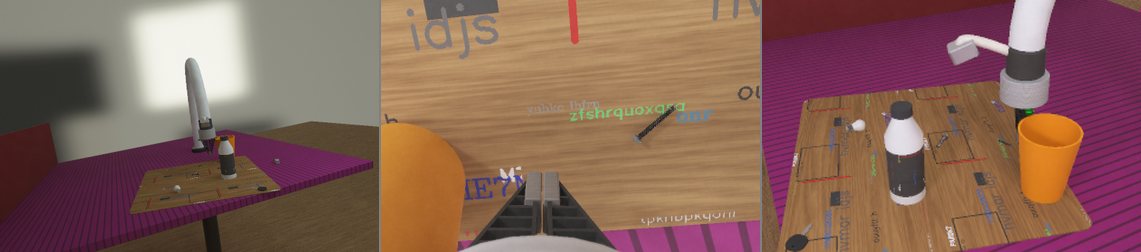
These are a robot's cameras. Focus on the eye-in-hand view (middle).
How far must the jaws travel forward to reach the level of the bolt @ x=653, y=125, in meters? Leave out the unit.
0.035
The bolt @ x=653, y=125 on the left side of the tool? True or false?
False
